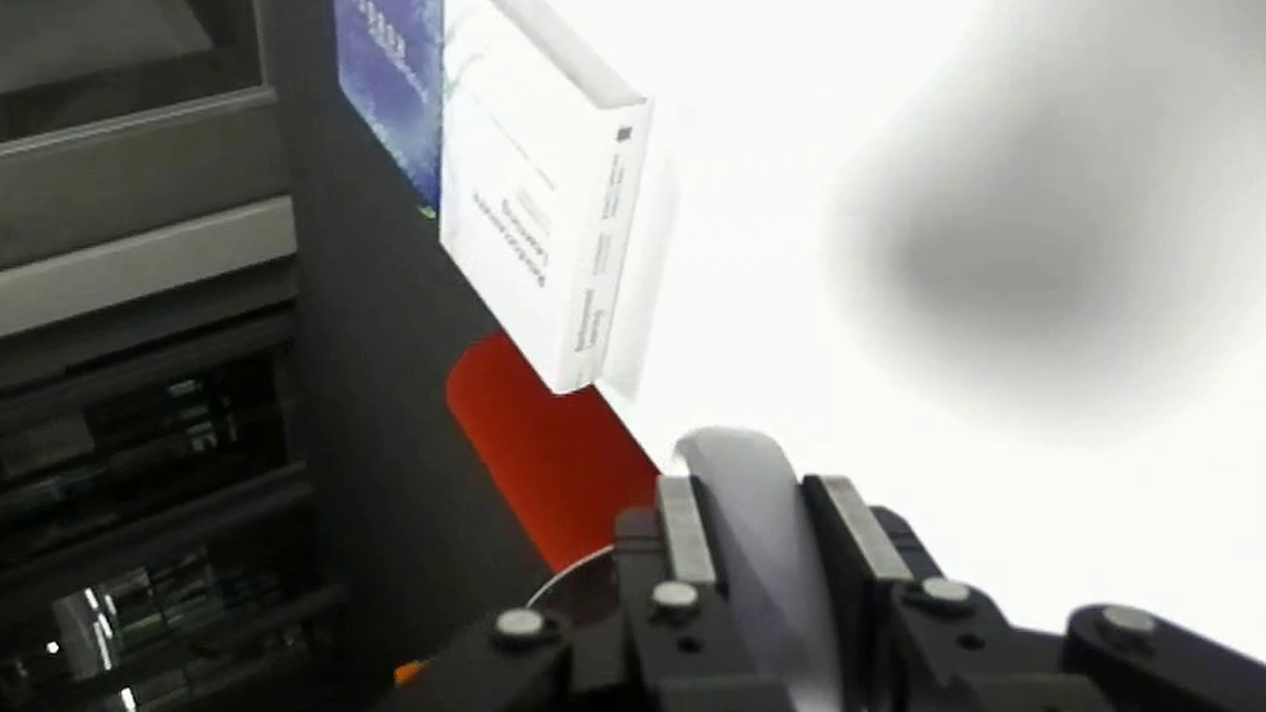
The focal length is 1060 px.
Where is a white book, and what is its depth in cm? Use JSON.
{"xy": [542, 111], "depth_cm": 63.0}
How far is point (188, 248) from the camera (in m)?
4.036
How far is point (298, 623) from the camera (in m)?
6.069
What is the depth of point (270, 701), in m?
6.044
